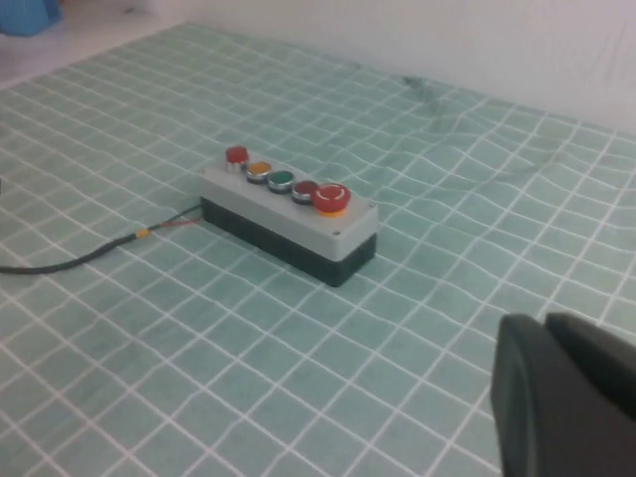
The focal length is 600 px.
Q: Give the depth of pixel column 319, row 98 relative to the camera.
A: The depth is 96.6 centimetres.
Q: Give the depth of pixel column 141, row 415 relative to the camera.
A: The depth is 49.0 centimetres.
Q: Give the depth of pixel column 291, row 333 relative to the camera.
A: The depth is 55.7 centimetres.
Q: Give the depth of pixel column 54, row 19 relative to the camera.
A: The depth is 134.7 centimetres.
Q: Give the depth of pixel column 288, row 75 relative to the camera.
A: The depth is 104.7 centimetres.
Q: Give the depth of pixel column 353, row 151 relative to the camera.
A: The depth is 82.4 centimetres.
